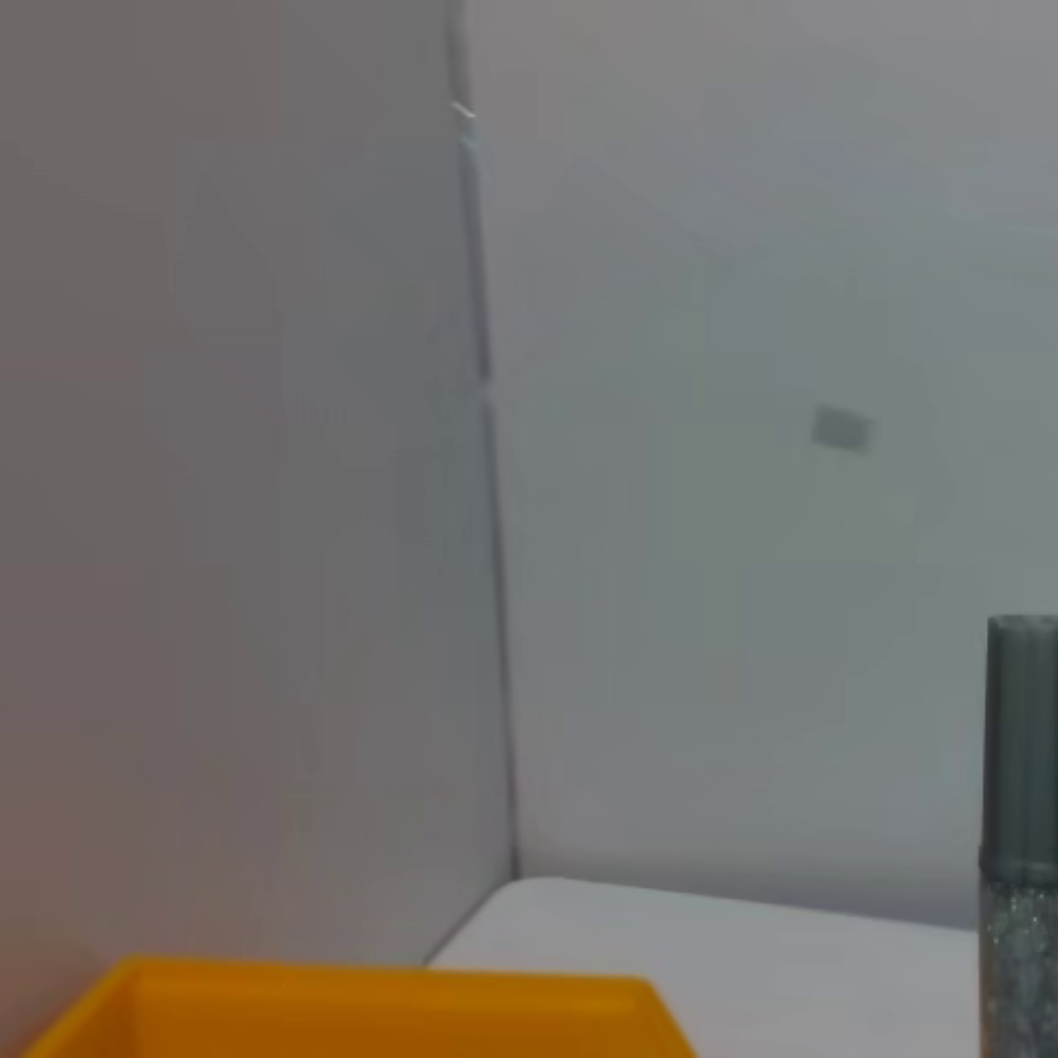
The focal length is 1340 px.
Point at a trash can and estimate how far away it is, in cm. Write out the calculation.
Position in the image: (351, 1008)
Opposite edges: (73, 1007), (664, 1007)
Size in pixels = 664 - 73 = 591 px
Physical size ~ 19.0 cm
Distance from the camera = focal length * physical size / size in pixels = 1340 * 19.0 / 591 = 43.1 cm
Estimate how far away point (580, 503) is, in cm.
74.8
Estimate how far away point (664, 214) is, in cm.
70.4
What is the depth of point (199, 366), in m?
0.505
